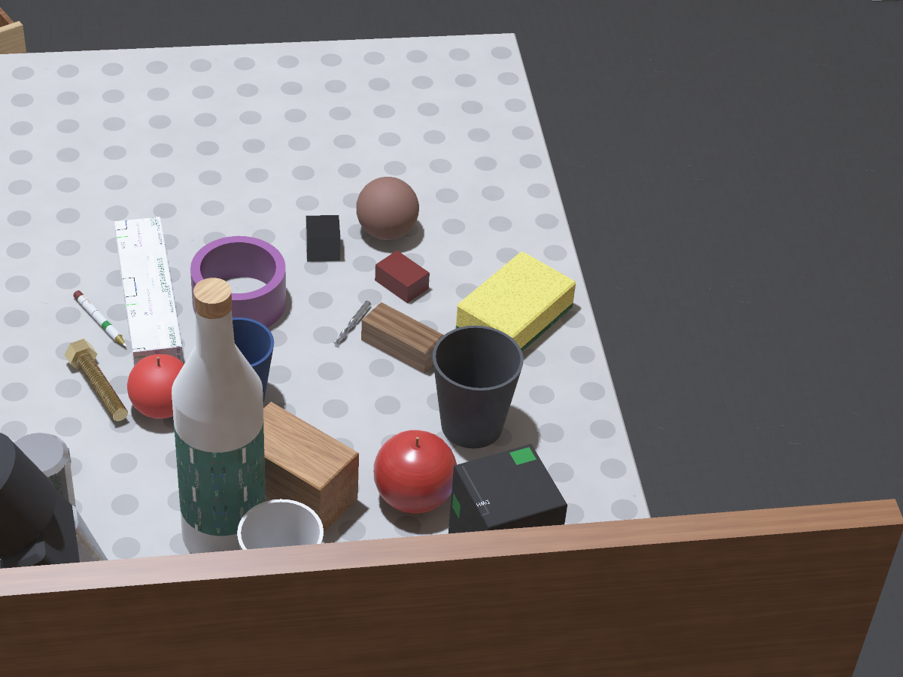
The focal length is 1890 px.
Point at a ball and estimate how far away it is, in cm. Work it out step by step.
Position in the image: (387, 208)
Edges: (356, 208), (418, 208)
Size in the image = 418 − 356 = 62 px
Actual size ≈ 6.5 cm
Distance = focal length × actual size ÷ size in the image = 1890 × 6.5 ÷ 62 = 198.1 cm
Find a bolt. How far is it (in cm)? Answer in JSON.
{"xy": [86, 362], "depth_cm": 183.4}
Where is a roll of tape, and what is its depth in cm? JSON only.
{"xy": [247, 265], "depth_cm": 194.7}
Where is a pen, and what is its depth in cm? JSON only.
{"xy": [98, 317], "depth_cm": 189.4}
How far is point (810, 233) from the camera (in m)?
3.281
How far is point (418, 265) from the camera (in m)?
1.952
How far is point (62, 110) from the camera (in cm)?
213.8
